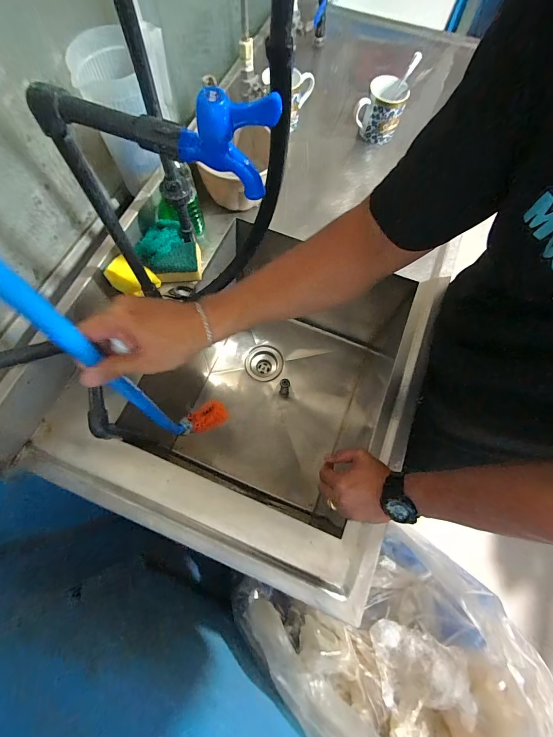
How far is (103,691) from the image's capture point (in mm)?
406

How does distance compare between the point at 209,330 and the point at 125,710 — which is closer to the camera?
the point at 209,330

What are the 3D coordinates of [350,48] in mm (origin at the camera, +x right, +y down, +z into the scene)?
(247, -1064, 1053)

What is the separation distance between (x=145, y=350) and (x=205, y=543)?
0.34m

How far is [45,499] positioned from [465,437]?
78.4cm

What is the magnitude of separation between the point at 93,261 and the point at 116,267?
0.04 meters

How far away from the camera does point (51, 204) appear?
56.4 centimetres

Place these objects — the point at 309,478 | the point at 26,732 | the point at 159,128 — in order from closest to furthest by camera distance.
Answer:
1. the point at 159,128
2. the point at 26,732
3. the point at 309,478

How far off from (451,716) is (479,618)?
0.533 feet

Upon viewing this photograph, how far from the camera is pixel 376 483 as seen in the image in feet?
1.61

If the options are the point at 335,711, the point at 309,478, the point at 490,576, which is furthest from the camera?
the point at 490,576

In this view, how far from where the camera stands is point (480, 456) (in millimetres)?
515

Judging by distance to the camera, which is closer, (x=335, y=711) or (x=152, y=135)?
(x=152, y=135)

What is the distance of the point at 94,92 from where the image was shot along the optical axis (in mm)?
476

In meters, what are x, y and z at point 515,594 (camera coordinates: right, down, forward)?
(0.932, 0.882, 1.237)

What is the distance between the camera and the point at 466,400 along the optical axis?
21.20 inches

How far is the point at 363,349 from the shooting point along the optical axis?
0.95 metres

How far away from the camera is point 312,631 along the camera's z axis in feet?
1.84

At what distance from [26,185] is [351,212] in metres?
0.53

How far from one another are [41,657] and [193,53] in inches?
43.66

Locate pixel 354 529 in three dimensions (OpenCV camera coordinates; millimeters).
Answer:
(124, 256, 504)

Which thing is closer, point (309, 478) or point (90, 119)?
point (90, 119)

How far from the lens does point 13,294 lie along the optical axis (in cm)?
22.1
